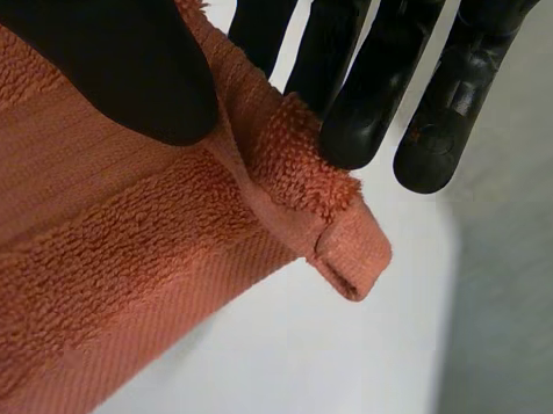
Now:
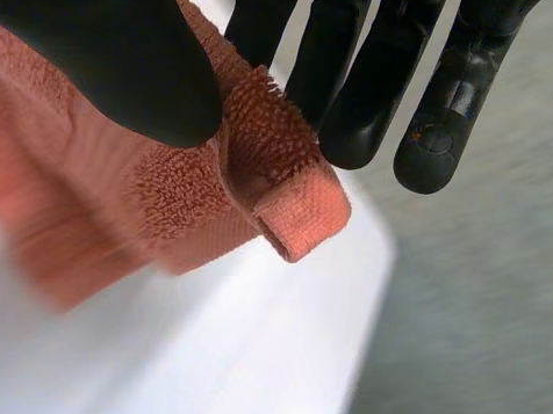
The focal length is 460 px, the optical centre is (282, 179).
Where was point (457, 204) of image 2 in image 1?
out of view
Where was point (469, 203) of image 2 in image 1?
out of view
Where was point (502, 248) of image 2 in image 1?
out of view
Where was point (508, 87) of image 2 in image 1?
out of view
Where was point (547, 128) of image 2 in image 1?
out of view
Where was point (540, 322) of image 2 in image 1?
out of view
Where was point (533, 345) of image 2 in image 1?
out of view
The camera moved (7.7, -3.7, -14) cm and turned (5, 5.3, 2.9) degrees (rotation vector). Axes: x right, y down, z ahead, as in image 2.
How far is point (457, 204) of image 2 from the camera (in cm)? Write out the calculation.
Same point in image 1: out of view, so can't triangulate
Depth ~ 67.5 cm
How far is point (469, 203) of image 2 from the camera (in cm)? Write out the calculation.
Same point in image 1: out of view, so can't triangulate
Depth ~ 66.5 cm
